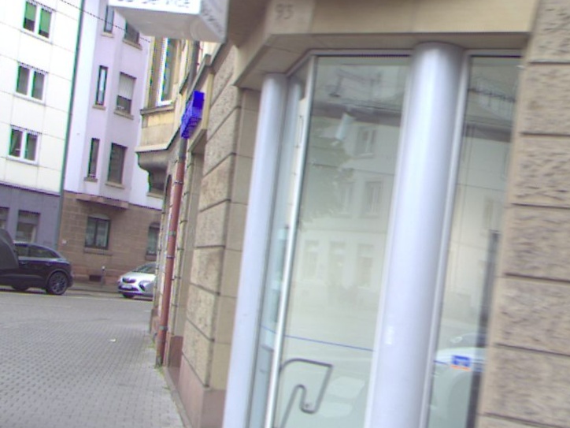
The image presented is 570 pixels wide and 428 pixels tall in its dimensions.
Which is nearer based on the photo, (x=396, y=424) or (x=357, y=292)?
(x=396, y=424)

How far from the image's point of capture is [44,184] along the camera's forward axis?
37.2 meters

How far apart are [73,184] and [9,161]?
3.35 meters

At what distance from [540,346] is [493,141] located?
3.10 metres

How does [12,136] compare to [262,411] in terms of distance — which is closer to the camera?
[262,411]

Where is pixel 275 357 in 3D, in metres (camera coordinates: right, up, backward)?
(-0.06, -0.92, -5.21)

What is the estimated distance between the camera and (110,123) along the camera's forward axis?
39.3m

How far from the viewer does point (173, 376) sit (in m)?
10.6

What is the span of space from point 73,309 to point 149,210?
20266 millimetres

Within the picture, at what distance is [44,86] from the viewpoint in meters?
37.1

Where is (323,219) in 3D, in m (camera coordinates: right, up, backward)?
(0.35, -0.05, -7.00)

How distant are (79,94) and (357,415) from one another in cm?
3391

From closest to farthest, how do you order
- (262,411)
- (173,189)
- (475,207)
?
1. (262,411)
2. (475,207)
3. (173,189)

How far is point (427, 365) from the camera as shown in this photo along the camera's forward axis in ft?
15.3

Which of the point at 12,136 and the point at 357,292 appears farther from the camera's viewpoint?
the point at 12,136

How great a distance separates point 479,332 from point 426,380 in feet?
7.38

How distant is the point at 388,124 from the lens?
701 cm

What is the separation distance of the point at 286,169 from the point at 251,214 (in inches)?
17.3

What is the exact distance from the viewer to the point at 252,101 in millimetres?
6893

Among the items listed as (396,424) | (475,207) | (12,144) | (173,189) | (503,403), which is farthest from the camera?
(12,144)

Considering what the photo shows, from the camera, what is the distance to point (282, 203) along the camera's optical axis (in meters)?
6.13

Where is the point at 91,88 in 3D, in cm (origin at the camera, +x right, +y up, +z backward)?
(-871, 542, -3899)

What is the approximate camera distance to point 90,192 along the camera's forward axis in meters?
38.8
